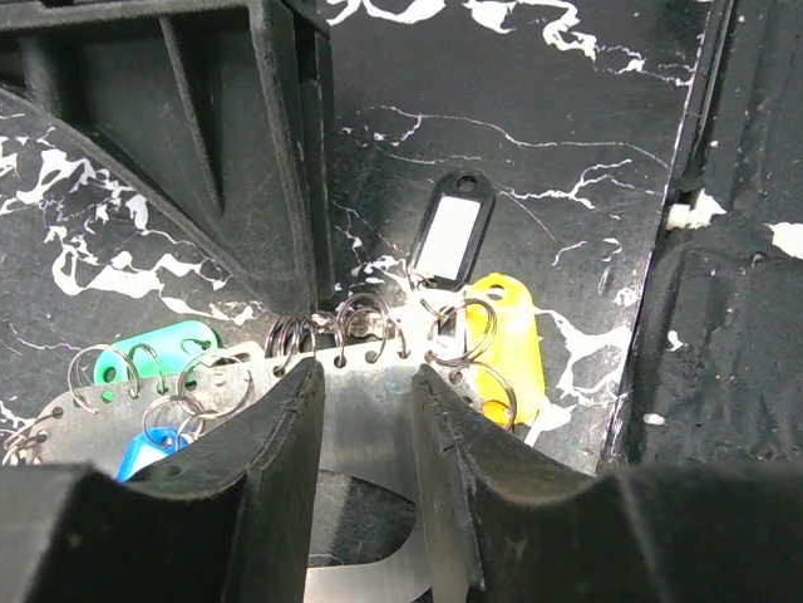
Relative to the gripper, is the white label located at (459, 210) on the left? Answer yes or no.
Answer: No.
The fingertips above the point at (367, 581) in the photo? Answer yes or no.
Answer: Yes.
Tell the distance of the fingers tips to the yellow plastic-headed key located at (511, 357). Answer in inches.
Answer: 2.0 inches.
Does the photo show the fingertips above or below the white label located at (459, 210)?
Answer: Below.
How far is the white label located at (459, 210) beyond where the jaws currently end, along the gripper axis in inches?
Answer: 2.6 inches.
